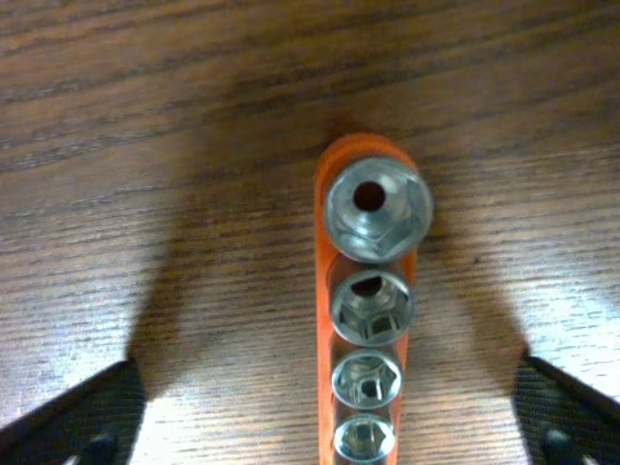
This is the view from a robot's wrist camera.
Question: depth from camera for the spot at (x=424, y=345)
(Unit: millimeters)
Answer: Roughly 93 mm

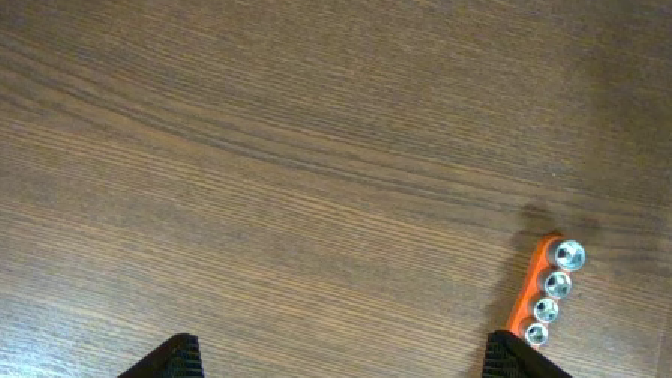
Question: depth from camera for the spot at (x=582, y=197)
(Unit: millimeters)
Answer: Roughly 267 mm

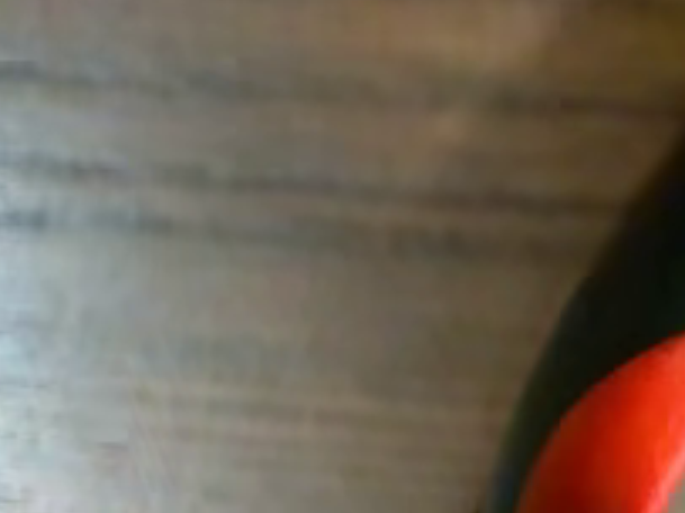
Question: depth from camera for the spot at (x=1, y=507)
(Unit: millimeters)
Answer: Roughly 101 mm

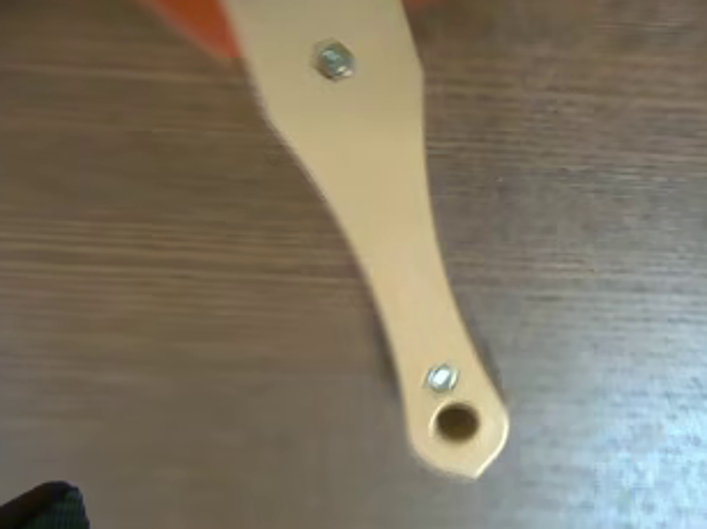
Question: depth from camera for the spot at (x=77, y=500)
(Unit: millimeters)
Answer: Roughly 101 mm

